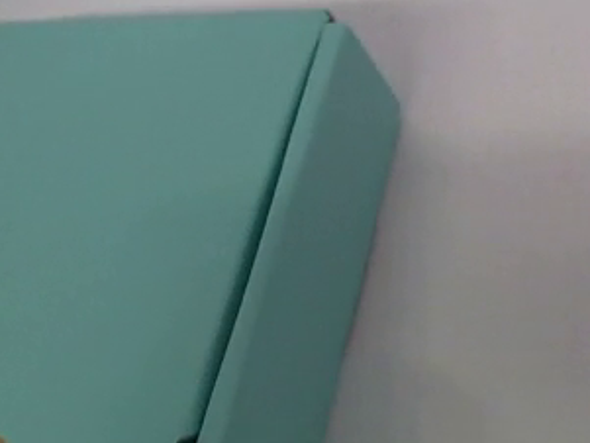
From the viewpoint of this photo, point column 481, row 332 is 179 mm away.
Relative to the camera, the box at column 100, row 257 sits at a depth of 183 mm.
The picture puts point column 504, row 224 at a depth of 186 mm.
